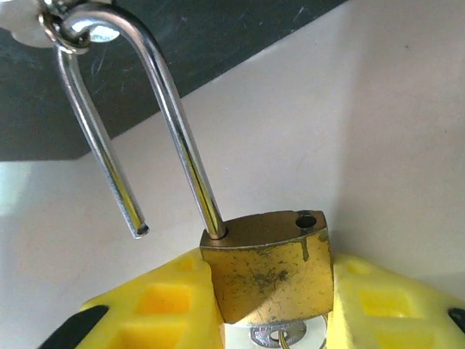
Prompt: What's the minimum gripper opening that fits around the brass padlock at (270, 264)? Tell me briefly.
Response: Around 2.8 centimetres, I'd say.

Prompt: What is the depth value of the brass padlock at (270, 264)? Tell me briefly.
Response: About 8.0 centimetres from the camera.

